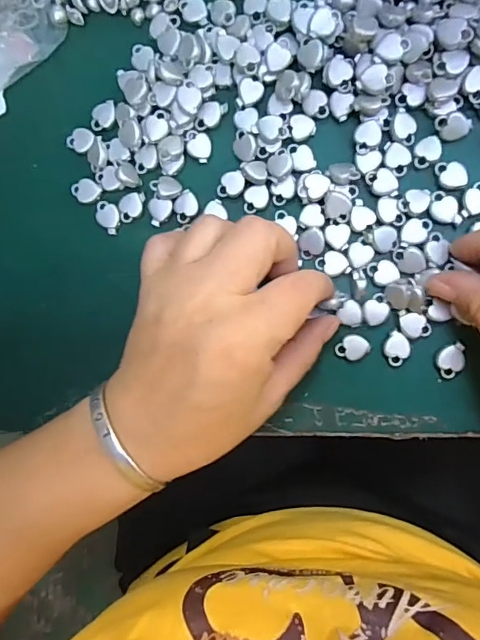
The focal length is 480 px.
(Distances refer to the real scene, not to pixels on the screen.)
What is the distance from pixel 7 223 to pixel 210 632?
24.1 centimetres

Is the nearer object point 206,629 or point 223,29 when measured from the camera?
point 206,629

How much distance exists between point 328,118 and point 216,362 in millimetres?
145

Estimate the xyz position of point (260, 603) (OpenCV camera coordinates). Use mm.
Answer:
(9, 122, 205)

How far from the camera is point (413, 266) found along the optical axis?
0.240m

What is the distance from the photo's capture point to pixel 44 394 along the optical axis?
0.284 meters

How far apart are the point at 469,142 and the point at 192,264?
153mm

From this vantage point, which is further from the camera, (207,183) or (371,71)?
(207,183)

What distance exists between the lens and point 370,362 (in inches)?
9.73

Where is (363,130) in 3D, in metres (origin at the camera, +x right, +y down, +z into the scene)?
(0.061, -0.094, 0.237)

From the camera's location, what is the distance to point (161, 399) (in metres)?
0.200

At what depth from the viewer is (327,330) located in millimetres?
236

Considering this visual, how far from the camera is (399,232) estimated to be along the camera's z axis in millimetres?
242

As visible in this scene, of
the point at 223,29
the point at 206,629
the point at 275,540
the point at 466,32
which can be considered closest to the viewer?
the point at 206,629

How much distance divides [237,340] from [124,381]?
0.058 metres

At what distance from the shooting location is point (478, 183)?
23.7 centimetres

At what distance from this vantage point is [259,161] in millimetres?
250

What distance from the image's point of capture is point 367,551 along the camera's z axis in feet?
0.867

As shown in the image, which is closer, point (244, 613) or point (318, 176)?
point (244, 613)

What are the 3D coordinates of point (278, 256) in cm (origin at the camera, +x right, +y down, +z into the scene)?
(1.7, -2.9, 21.5)

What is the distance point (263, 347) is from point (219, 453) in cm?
5.4

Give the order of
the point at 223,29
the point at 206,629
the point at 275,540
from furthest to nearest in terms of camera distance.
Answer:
the point at 275,540 > the point at 223,29 > the point at 206,629

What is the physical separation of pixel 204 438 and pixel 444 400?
0.415ft
